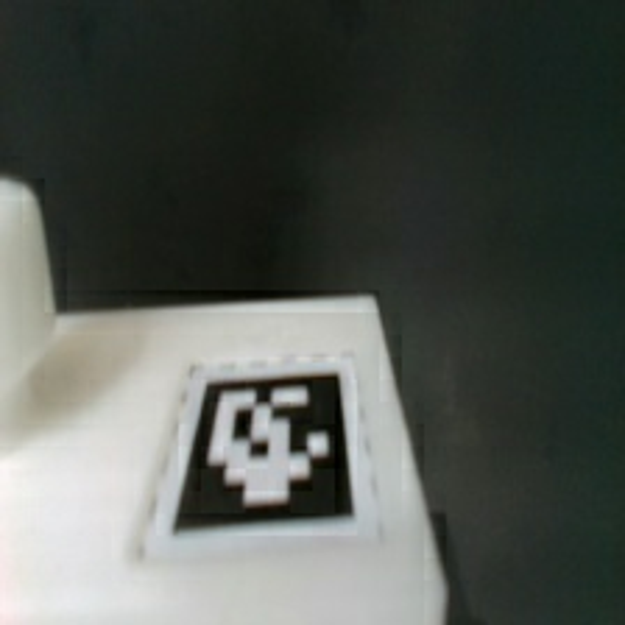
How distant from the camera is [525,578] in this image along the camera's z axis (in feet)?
0.534

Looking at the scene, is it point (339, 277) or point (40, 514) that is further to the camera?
point (339, 277)

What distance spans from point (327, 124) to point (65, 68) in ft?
0.223

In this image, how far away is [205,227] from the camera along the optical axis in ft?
0.410

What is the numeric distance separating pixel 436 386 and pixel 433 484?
0.85 inches

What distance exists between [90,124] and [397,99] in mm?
82

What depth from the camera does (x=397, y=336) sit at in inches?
5.39

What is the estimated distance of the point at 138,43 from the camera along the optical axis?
0.113m

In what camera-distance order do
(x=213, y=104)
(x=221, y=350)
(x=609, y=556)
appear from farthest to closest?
(x=609, y=556)
(x=213, y=104)
(x=221, y=350)

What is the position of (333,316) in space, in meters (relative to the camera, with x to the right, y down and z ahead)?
(0.004, 0.001, 0.094)

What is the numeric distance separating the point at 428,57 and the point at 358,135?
0.022 meters

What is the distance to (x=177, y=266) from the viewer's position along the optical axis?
12.7 centimetres

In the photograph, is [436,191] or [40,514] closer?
[40,514]

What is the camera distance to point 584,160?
127 millimetres

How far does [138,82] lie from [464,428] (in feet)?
0.376

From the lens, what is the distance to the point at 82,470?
65 mm

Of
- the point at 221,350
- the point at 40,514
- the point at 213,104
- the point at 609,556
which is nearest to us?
the point at 40,514

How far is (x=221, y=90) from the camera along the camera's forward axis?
0.383ft

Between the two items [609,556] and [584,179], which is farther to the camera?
[609,556]

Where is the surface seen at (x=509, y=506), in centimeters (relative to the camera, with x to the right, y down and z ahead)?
(6.7, 3.9, 15.5)

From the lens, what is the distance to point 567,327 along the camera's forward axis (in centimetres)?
14.0

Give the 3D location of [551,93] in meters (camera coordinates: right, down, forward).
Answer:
(0.065, -0.033, 0.122)

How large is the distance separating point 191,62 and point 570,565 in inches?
6.36
